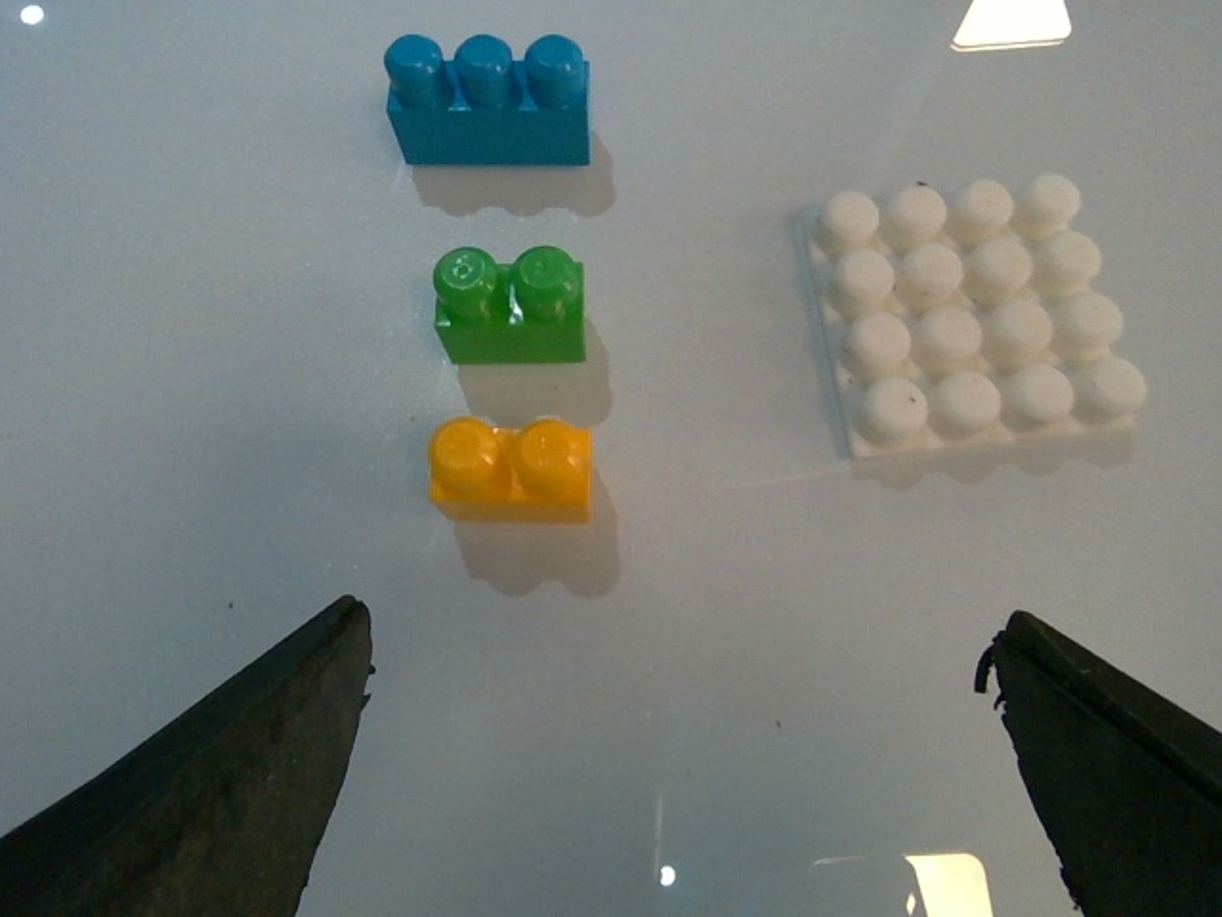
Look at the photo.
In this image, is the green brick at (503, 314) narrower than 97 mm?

Yes.

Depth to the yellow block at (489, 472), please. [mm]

282 mm.

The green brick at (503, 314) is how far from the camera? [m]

0.314 m.

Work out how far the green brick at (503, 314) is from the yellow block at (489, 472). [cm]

7.3 cm.

